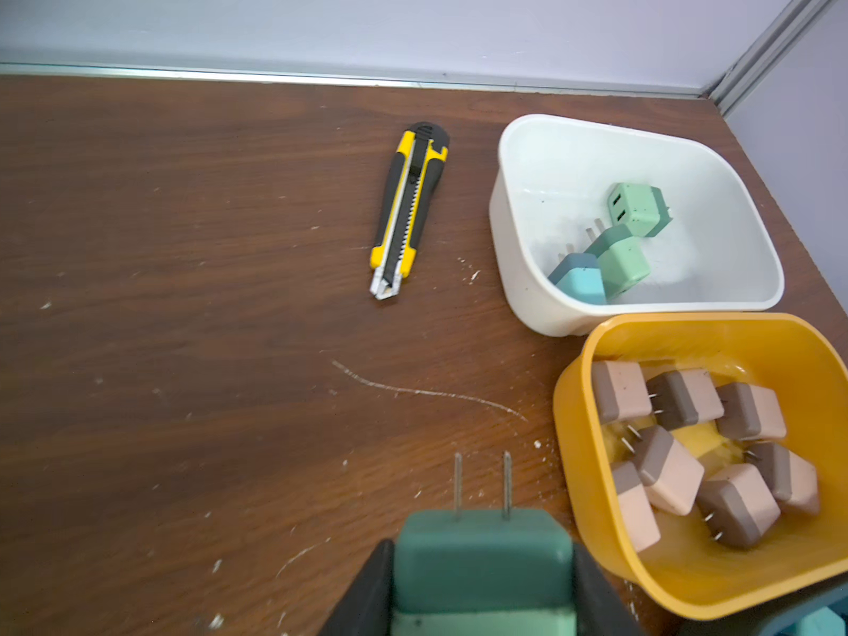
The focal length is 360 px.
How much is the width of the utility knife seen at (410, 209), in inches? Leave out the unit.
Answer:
1.4
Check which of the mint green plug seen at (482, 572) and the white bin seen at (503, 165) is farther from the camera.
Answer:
white bin
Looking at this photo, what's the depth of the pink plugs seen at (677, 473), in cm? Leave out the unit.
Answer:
24.6
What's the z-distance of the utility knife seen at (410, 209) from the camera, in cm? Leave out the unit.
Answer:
28.1
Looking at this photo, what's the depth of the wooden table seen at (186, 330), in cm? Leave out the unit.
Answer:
22.0
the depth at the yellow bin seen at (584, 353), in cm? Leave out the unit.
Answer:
21.6
